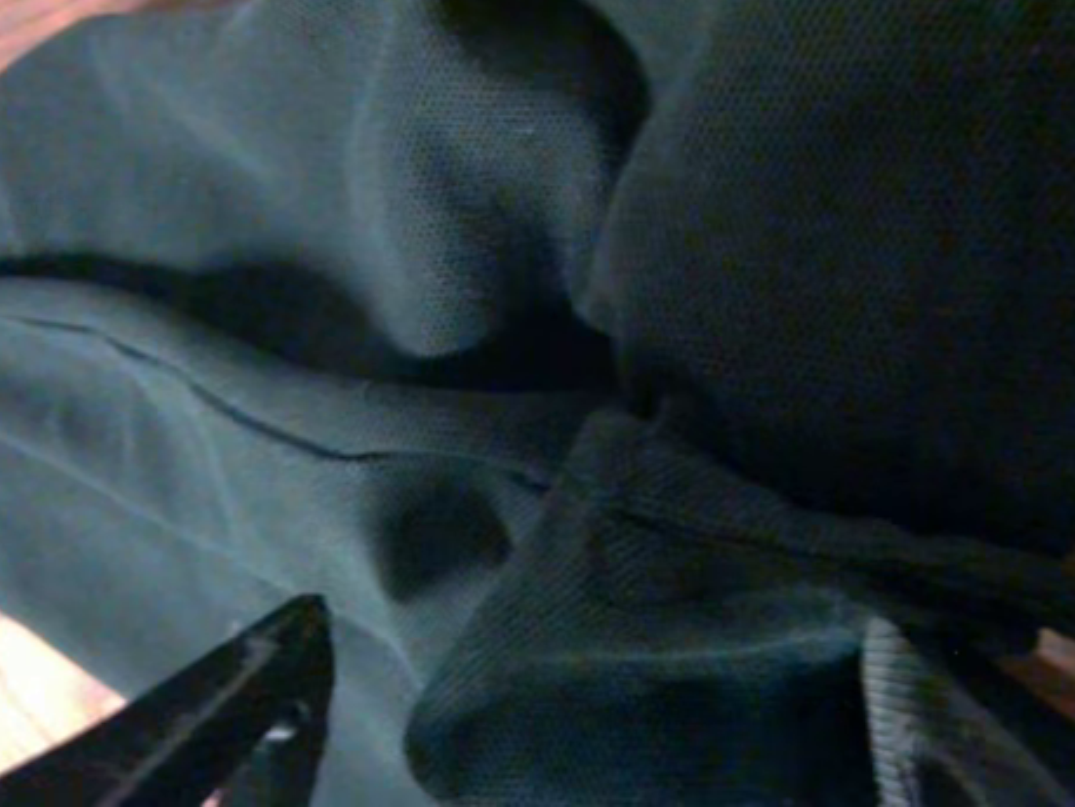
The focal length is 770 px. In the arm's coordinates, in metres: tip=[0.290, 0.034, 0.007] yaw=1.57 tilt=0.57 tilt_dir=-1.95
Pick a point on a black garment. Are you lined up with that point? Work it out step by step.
Black garment: at (565, 304)
Spot straight below the gripper: (600, 660)
Gap right in the image: about -0.017 m
Gap up in the image: about 0.041 m
Image right, in the arm's axes = (cos(yaw), sin(yaw)) = (cos(1.57), sin(1.57)) = (0.001, 1.000)
Image up, in the arm's axes = (-sin(yaw), cos(yaw)) = (-1.000, 0.001)
Move = gap right * image right + gap up * image up = -0.017 * (0.001, 1.000) + 0.041 * (-1.000, 0.001) = (-0.041, -0.017) m
Target = tip + move = (0.290, 0.034) + (-0.041, -0.017) = (0.249, 0.017) m
Distance to move = sqrt((-0.041)^2 + (-0.017)^2) = 0.044 m
Lined up (within 0.02 m)? 0.044 >= 0.02, so no
